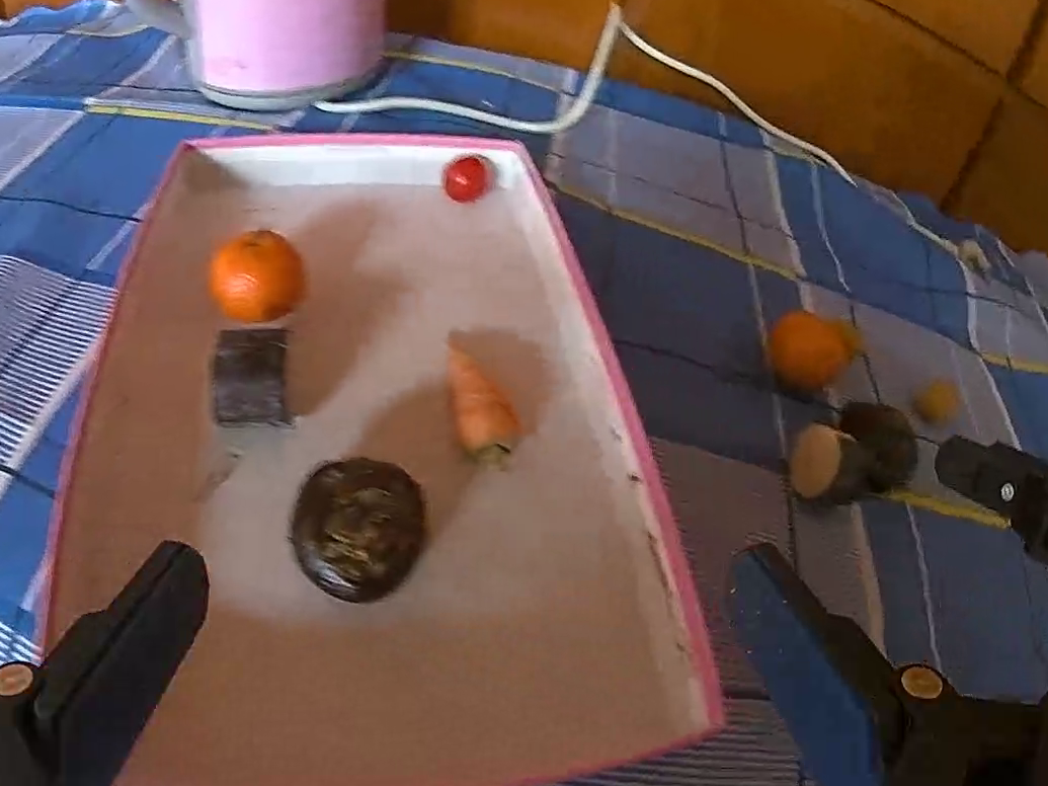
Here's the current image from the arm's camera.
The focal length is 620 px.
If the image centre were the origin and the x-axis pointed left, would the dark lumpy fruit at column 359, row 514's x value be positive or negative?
positive
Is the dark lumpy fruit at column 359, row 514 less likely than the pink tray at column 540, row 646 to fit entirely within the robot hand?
no
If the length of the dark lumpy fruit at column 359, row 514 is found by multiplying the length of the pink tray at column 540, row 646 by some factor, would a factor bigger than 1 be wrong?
yes
